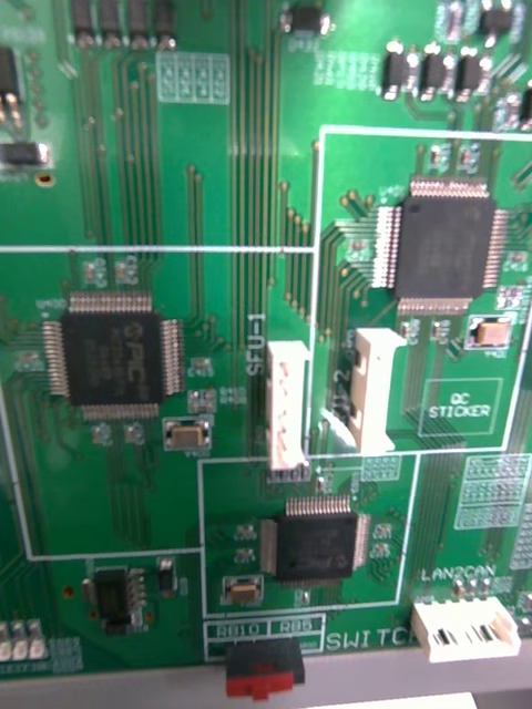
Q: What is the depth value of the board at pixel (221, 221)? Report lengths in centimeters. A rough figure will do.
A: Roughly 4 cm
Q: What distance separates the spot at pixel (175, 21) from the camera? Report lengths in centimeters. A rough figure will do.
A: Roughly 4 cm
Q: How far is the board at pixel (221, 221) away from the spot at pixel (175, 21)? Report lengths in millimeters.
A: Roughly 16 mm
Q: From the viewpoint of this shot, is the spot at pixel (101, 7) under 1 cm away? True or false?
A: False
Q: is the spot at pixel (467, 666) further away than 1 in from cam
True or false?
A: True
